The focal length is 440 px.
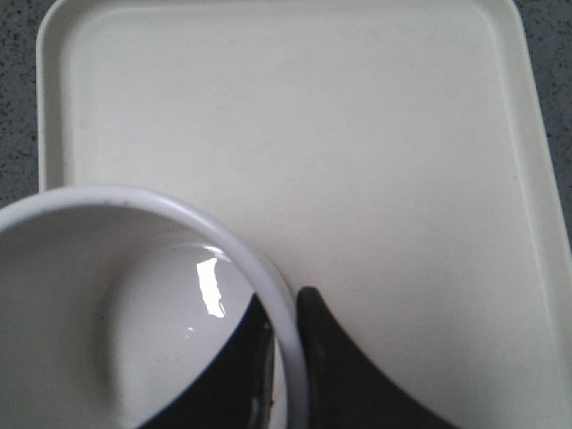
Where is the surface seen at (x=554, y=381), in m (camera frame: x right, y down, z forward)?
(0.118, 0.074, 0.199)

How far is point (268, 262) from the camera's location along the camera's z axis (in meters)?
0.187

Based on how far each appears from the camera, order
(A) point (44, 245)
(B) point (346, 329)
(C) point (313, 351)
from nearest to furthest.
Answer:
(C) point (313, 351) < (A) point (44, 245) < (B) point (346, 329)

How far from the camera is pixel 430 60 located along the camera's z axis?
0.700 feet

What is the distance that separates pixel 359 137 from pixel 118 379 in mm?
141

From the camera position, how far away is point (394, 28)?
21.4 centimetres

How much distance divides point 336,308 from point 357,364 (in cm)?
11.5

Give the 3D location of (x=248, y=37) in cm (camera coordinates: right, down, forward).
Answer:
(-1.7, -8.3, 20.6)

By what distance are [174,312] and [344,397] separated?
11.4 centimetres

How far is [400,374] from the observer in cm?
19.3

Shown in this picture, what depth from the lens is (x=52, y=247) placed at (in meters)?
0.127

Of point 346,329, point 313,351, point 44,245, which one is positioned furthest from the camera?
point 346,329

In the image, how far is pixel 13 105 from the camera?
19.1cm

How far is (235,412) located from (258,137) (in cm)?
14.8

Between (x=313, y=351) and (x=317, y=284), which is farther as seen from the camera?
(x=317, y=284)

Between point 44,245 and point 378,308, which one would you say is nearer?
point 44,245

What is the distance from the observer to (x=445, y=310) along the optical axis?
198 mm

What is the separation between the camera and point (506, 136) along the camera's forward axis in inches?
8.33

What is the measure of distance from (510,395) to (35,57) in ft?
0.837

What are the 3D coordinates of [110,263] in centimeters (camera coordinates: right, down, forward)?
(-6.3, 1.8, 15.9)

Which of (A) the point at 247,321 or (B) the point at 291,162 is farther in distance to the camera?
(B) the point at 291,162

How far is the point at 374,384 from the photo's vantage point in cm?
7.3

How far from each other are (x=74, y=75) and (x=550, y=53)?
22.8 centimetres
